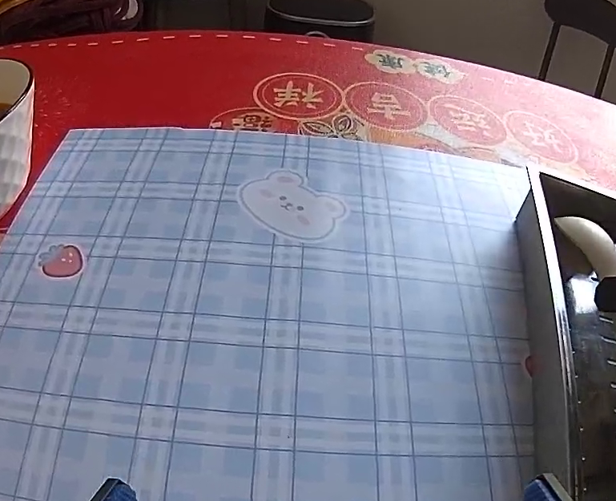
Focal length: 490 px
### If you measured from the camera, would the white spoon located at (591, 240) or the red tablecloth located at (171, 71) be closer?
the white spoon

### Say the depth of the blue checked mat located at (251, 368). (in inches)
roughly 8.6 inches

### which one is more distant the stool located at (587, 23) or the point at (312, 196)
the stool located at (587, 23)

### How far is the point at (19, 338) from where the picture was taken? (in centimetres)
roughly 21.6 centimetres

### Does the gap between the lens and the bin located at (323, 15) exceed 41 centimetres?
yep

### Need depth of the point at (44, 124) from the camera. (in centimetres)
roughly 35.2 centimetres

